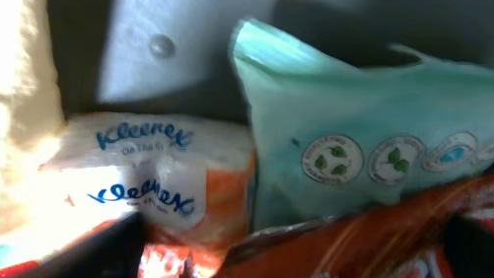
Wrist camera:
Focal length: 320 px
The left-right offset of the pale green packet located at column 372, row 134 with respect to the end effector is 2.0 cm right.
The distance from the camera to the pale green packet located at column 372, row 134 is 7.7 cm.
To point right at the pale green packet located at column 372, row 134, the image-frame shift for the gripper is up.
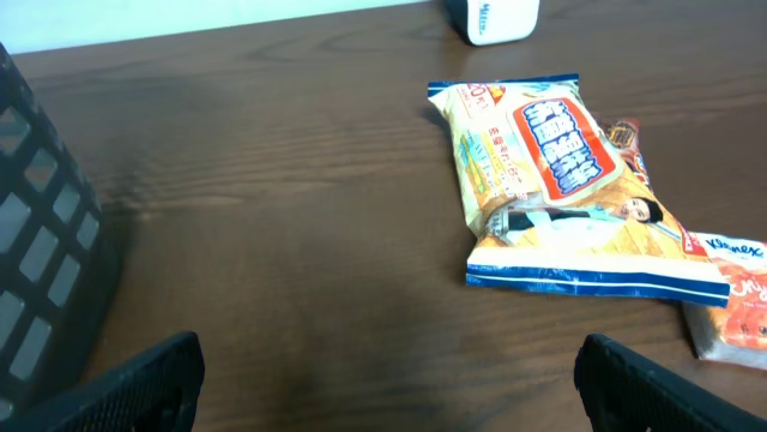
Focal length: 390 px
The left-right offset of the yellow snack bag located at column 577, row 229 with respect to the end effector is 10.3 cm right.
The distance from the camera to the yellow snack bag located at column 577, row 229 is 20.9 cm.
